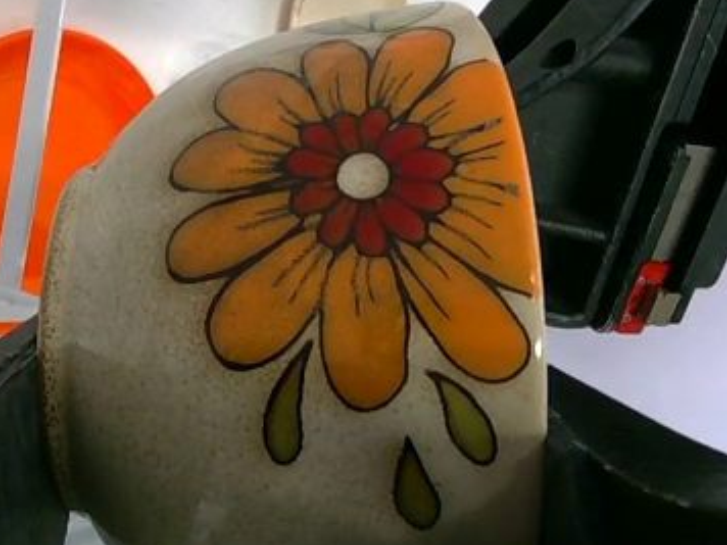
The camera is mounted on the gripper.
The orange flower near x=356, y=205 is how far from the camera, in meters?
0.096m.
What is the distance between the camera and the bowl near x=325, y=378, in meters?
0.091m.
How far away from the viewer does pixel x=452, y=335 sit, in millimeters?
91mm.
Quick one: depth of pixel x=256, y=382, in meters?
0.091m.
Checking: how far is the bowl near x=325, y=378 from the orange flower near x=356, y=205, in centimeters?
2.1cm.
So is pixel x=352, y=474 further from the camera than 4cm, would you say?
Yes.
